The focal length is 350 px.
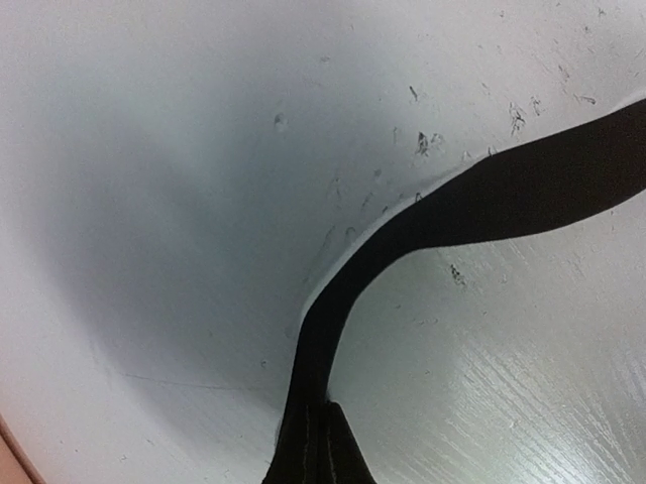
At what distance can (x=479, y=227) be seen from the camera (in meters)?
0.08

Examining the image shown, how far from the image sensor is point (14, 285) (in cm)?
11.8

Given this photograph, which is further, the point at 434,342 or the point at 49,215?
the point at 49,215

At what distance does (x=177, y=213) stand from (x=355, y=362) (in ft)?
0.21

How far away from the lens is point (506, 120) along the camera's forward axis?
7.4cm

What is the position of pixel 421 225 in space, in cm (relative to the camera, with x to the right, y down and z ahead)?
(2.6, -0.4, 8.3)

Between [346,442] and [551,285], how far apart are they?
6.6cm

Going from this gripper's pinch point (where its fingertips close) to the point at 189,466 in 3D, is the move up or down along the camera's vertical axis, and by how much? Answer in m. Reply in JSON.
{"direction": "down", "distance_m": 0.036}

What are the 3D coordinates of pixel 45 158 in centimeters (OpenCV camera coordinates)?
(-10.4, -3.2, 10.3)

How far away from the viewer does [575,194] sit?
0.07 m

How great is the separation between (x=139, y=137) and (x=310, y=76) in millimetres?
55

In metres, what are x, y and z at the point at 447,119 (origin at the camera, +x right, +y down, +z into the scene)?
(0.032, -0.030, 0.077)

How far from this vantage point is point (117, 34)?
0.09 metres

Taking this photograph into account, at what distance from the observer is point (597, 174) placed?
2.79 inches

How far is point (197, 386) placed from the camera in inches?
4.04

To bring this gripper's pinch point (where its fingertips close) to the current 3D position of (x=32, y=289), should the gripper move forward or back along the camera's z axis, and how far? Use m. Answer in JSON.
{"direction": "forward", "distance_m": 0.021}

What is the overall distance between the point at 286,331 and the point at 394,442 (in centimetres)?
4.9

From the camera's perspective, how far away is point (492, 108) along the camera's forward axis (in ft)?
0.24

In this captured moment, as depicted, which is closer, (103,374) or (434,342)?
(434,342)

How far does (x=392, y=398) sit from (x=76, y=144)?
0.13 metres

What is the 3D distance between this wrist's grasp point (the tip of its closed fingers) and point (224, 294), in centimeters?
4.6

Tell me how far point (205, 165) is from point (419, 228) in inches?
2.32

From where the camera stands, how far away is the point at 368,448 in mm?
94

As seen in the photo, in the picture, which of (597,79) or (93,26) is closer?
(597,79)

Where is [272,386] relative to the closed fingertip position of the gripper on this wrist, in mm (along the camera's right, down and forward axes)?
(-15, -8, 3)
